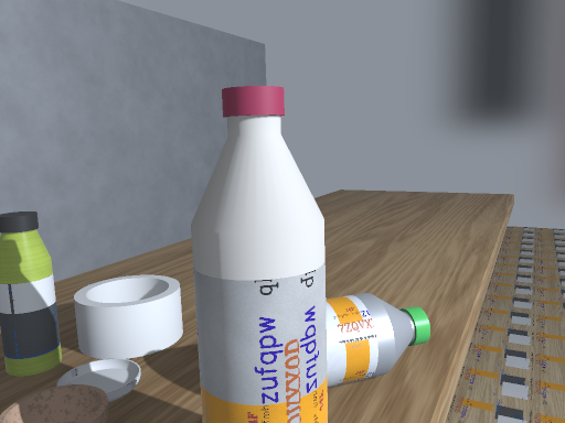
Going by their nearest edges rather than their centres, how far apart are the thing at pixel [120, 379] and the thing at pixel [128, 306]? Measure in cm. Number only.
1.8
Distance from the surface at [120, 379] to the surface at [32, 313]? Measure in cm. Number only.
9.1
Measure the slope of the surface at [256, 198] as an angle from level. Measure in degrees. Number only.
64
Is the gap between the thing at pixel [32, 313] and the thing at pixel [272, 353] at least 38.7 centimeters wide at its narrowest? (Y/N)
N
